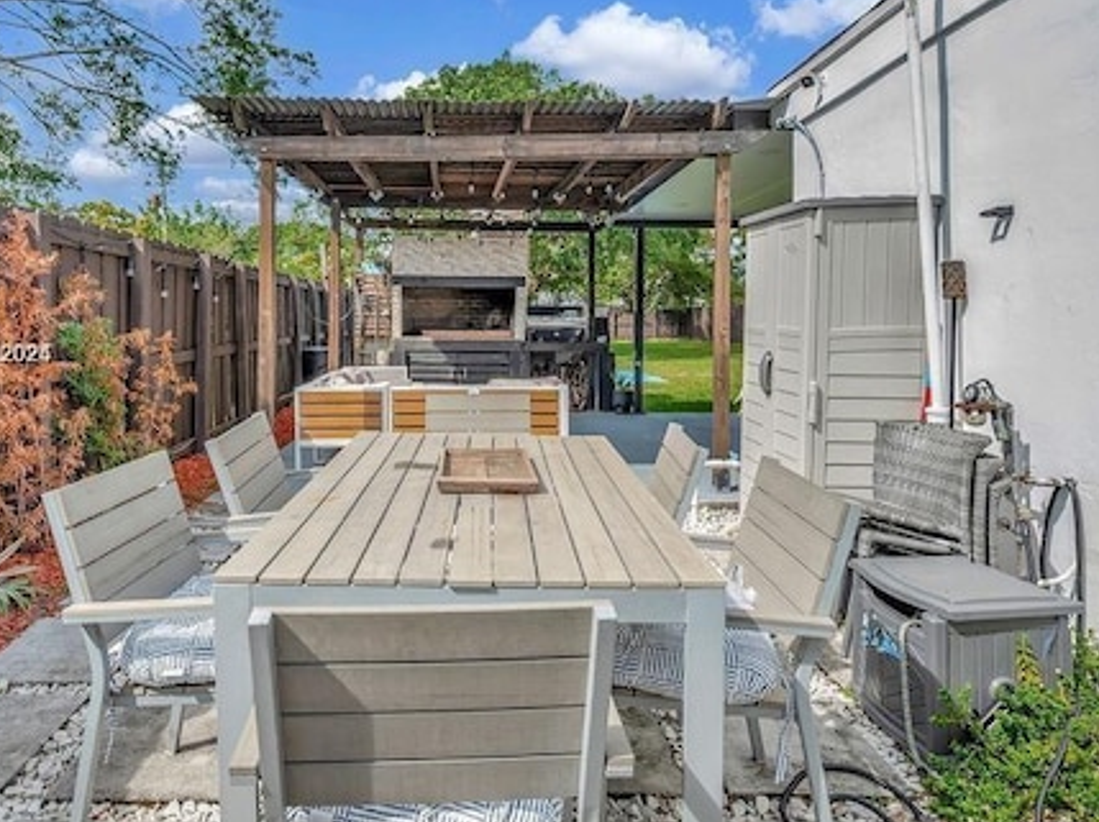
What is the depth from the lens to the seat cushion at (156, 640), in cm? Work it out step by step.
Edge pixels: (197, 575), (197, 686)
Real span across the view ≈ 29.8 cm
Span in pixels = 686 − 575 = 111 px
Focal length ≈ 830 px
Depth = focal length × real span ÷ span in pixels = 830 × 29.8 ÷ 111 = 222.8 cm
